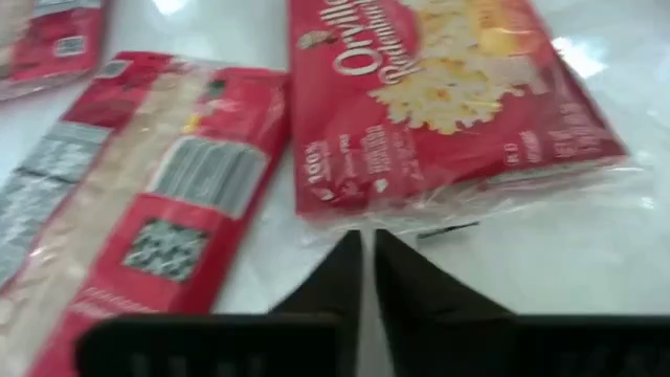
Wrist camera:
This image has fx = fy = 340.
(1) Could you work out the full three-part move from my fingertips to the popcorn bag at pixel (440, 94), in centimetres? Format: JSON Count right and up and forward as positive.
Solution: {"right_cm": 2.6, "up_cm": 4.7, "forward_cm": 2.7}
